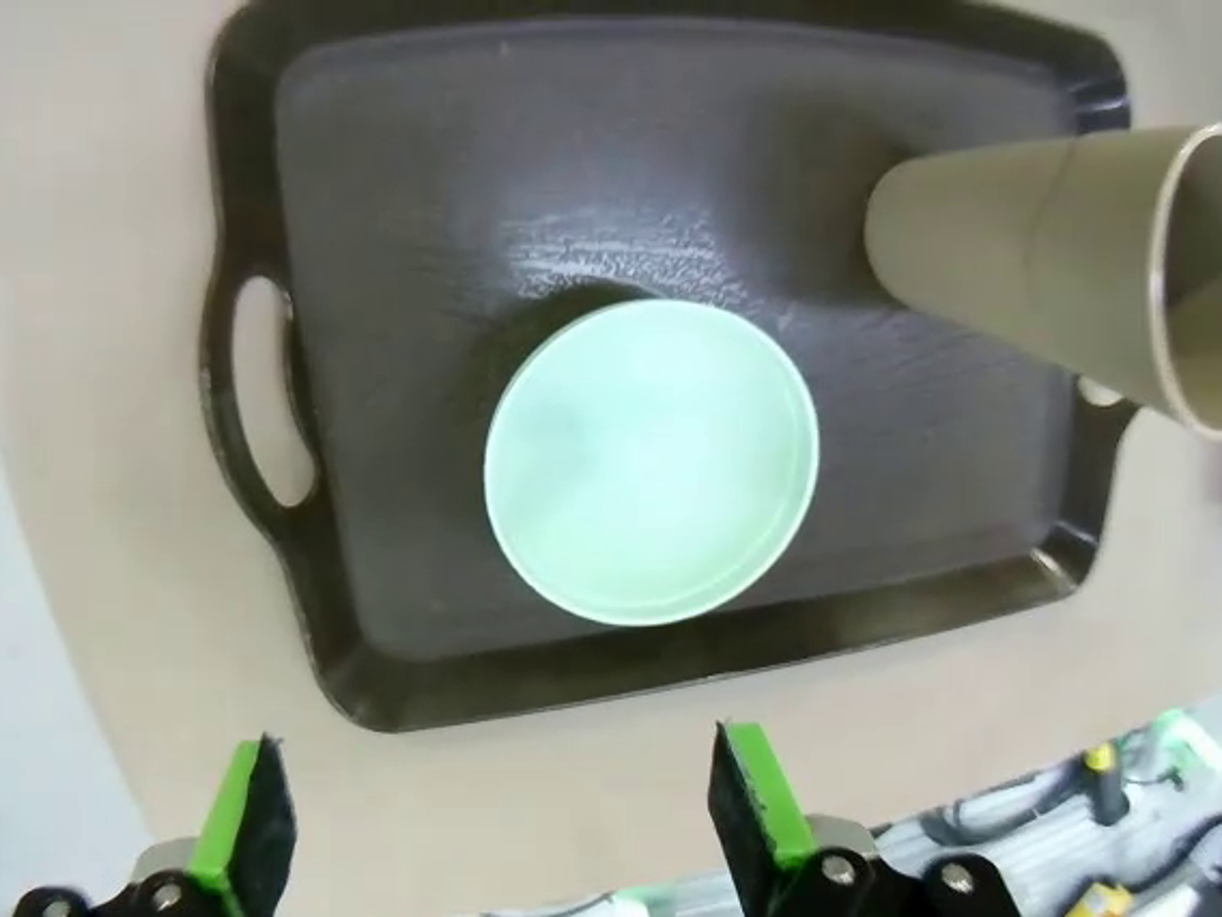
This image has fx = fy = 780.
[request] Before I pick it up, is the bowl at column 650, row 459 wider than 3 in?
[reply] yes
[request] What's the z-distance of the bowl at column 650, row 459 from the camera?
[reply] 11.0 in
